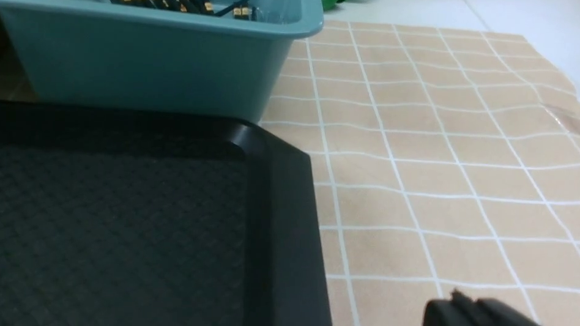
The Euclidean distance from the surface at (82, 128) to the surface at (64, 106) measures 1.9 cm.
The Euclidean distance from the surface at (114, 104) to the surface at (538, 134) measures 31.7 cm.
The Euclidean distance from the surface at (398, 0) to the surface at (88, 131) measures 40.9 cm.
